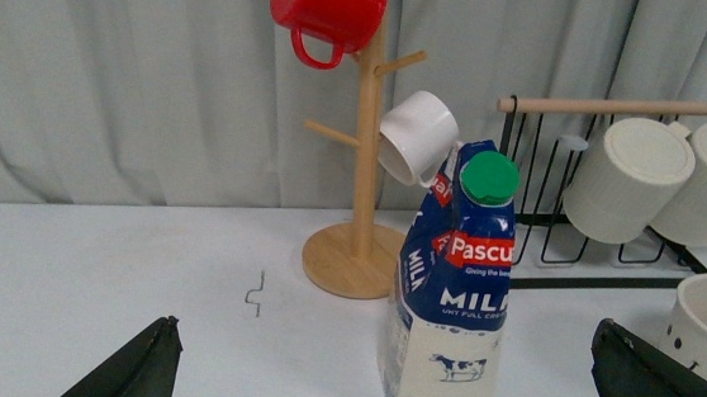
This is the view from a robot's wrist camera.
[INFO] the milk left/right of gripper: Right
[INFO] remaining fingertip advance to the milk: 153mm
